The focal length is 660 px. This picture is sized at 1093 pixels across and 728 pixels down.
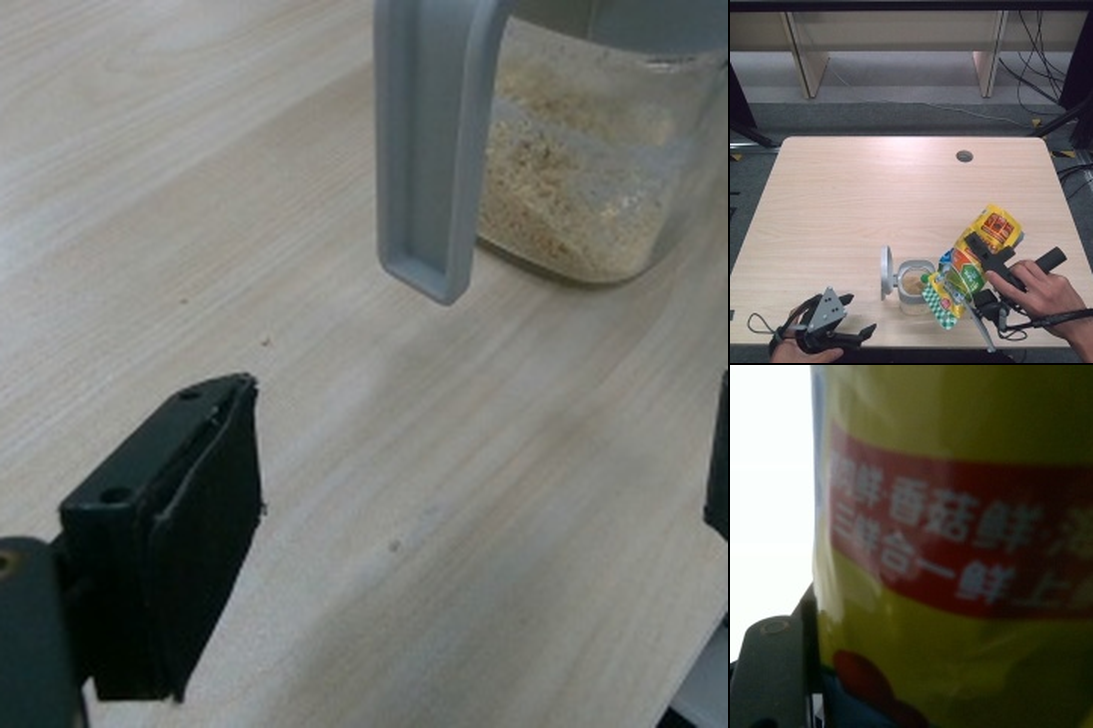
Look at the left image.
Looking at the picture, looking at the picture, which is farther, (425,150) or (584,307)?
(584,307)

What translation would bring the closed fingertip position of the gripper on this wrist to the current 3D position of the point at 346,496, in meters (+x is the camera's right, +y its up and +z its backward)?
(-0.026, -0.023, -0.036)

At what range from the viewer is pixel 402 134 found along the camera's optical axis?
0.12 meters

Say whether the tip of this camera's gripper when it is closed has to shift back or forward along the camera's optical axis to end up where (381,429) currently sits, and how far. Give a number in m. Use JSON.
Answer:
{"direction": "forward", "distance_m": 0.045}

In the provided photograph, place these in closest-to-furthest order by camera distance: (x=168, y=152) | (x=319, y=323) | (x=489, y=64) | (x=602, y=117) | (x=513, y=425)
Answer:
(x=489, y=64)
(x=602, y=117)
(x=513, y=425)
(x=319, y=323)
(x=168, y=152)

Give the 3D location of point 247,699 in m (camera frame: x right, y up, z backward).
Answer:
(-0.021, -0.062, -0.125)

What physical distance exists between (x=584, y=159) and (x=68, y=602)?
0.421 feet

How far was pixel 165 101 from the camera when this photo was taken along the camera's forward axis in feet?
0.77

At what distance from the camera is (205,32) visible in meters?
0.26

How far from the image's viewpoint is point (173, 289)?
0.18 meters

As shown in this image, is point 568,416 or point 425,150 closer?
point 425,150

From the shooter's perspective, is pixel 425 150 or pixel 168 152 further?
pixel 168 152

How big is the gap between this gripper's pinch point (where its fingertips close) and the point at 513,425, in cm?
4.5

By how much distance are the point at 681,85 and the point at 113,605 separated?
130 mm

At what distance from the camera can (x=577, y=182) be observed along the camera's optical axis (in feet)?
0.48

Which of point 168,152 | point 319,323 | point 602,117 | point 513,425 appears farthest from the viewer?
point 168,152

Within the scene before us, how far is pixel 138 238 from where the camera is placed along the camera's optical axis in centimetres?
19.7

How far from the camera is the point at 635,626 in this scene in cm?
12.5

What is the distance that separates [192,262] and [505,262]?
88 millimetres

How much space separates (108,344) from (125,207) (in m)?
0.05

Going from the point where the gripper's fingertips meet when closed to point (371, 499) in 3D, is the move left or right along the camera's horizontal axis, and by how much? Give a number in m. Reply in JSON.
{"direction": "left", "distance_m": 0.020}

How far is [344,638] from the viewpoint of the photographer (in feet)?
0.42

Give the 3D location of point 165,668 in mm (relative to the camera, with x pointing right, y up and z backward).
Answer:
(-20, -31, -69)

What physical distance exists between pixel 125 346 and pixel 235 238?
45 mm

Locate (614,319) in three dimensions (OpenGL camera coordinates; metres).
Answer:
(0.067, 0.012, -0.168)

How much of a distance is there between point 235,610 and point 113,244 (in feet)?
0.37

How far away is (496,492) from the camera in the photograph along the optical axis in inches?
5.66
